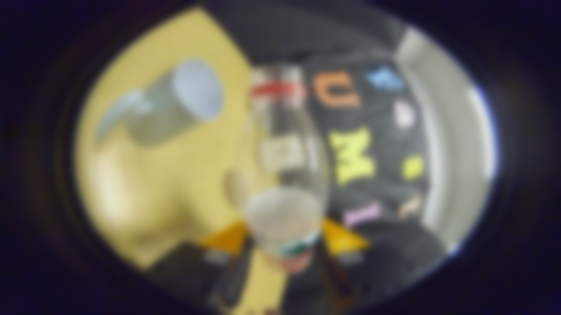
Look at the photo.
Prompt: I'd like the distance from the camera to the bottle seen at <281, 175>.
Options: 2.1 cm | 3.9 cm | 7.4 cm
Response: 7.4 cm

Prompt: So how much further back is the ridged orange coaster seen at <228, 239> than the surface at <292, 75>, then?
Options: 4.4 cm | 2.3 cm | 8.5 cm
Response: 2.3 cm

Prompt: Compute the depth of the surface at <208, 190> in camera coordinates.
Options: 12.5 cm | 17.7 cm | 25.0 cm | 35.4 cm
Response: 25.0 cm

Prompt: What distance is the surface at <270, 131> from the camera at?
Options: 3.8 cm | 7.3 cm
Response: 7.3 cm

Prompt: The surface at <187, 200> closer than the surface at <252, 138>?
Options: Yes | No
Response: No

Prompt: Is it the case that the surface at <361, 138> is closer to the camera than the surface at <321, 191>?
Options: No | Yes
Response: No

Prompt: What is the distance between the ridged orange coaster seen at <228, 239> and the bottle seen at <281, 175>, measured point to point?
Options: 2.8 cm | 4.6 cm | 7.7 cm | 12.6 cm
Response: 7.7 cm

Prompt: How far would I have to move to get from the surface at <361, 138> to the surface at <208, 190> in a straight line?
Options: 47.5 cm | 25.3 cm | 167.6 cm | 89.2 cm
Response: 89.2 cm

